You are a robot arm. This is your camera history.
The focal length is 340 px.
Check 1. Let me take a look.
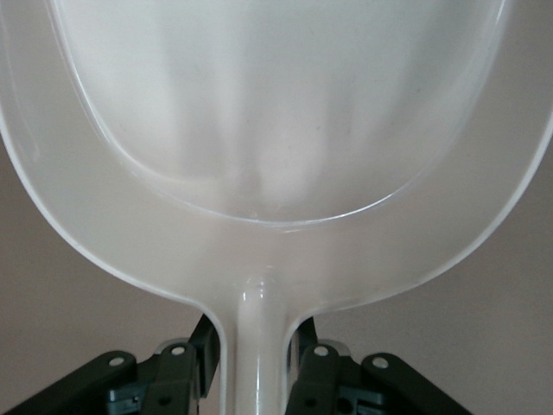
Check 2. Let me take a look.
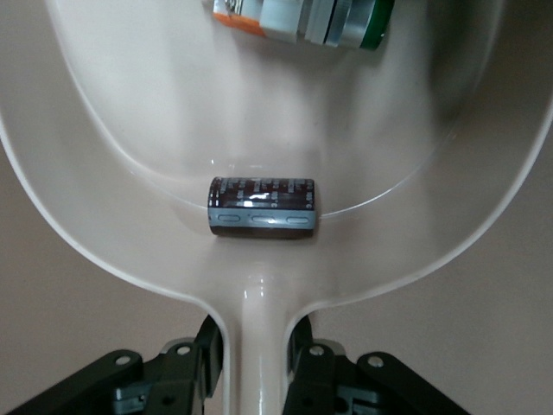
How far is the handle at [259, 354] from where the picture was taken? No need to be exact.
~13 cm.
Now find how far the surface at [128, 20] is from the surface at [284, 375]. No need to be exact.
~17 cm.
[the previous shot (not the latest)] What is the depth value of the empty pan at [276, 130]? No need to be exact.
~17 cm.
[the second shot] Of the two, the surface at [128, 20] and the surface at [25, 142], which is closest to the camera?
The surface at [25, 142].
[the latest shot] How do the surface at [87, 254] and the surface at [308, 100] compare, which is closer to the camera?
The surface at [87, 254].
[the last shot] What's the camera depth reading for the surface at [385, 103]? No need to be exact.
~17 cm.
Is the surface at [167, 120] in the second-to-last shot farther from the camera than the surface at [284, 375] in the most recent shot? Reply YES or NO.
YES.
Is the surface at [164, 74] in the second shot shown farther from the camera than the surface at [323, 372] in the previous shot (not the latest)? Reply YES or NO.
YES.
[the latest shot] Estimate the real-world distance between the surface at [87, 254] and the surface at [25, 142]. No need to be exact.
~5 cm.
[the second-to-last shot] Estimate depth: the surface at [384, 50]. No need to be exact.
~15 cm.
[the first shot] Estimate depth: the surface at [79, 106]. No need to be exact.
~15 cm.
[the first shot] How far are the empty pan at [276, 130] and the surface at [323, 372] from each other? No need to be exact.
~11 cm.
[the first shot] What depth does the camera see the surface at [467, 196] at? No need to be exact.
~14 cm.
